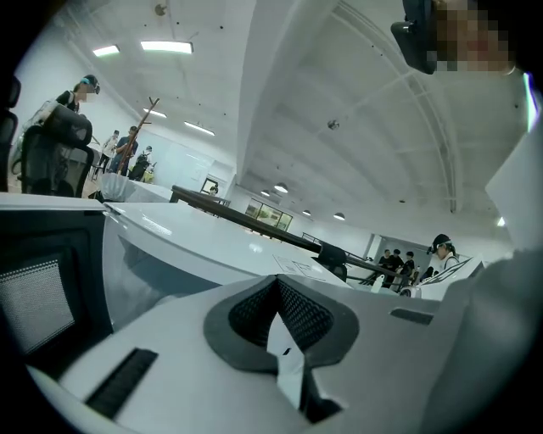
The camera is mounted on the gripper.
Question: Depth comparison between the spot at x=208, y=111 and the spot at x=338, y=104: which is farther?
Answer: The spot at x=208, y=111

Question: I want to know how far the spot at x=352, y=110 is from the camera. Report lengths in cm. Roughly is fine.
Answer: Approximately 181 centimeters

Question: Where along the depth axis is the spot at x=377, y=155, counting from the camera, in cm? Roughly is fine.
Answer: Approximately 248 centimeters

